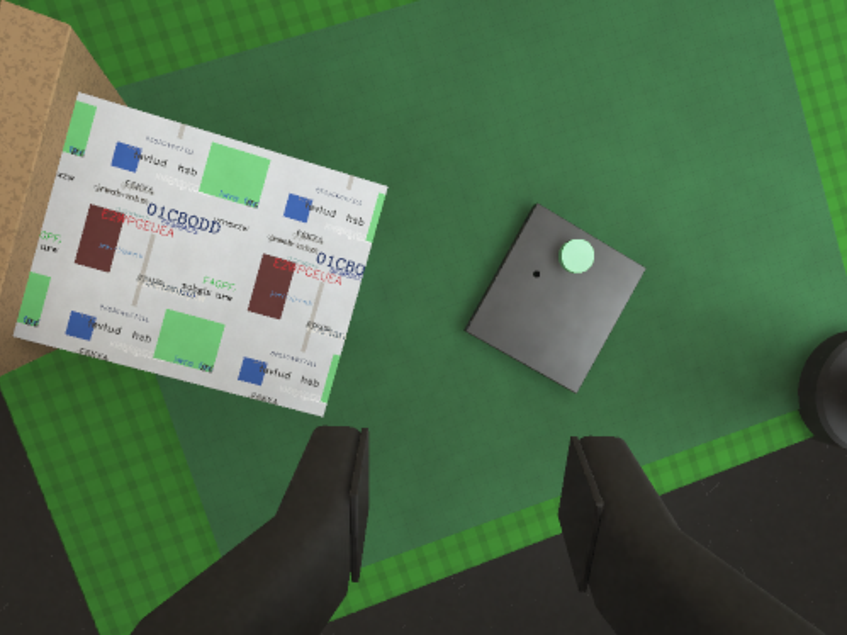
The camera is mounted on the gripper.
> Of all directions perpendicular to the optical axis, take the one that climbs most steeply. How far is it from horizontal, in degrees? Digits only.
7
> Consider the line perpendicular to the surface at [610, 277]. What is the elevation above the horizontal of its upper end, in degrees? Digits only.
90
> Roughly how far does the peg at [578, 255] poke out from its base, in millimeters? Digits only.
7
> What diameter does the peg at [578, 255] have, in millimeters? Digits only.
23
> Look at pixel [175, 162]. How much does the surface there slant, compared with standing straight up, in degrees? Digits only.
90
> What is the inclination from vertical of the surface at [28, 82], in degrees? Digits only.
79
